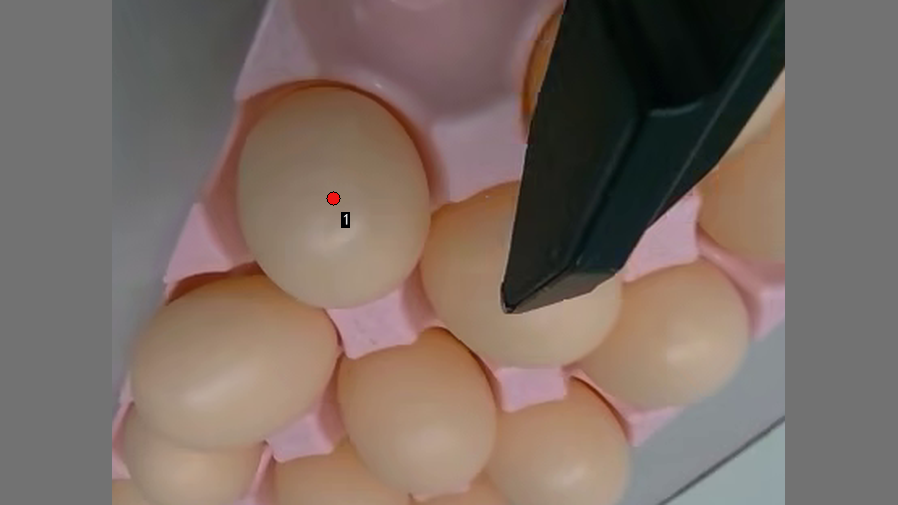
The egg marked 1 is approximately 3.7cm in width.
